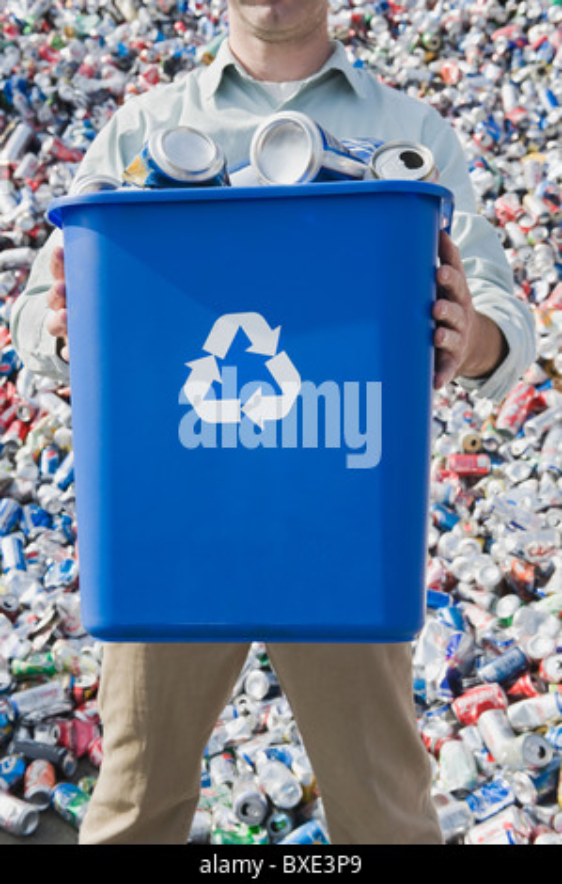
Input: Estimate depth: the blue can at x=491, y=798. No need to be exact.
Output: 286cm
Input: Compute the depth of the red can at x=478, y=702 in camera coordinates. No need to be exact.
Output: 308cm
